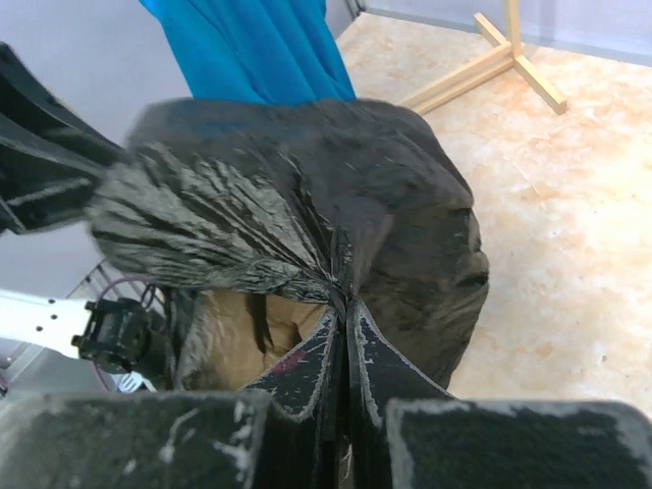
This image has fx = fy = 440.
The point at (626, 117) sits 55.3 cm from the camera.
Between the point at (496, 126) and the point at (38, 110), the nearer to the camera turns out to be the point at (38, 110).
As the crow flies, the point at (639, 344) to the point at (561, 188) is 21.2 cm.
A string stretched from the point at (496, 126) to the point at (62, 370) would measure 81.7 cm.
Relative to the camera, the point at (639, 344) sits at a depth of 42.3 cm.
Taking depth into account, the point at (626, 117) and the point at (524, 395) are 39.4 cm apart.
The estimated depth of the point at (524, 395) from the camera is 44.8 cm.
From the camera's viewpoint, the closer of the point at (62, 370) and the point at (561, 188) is the point at (561, 188).
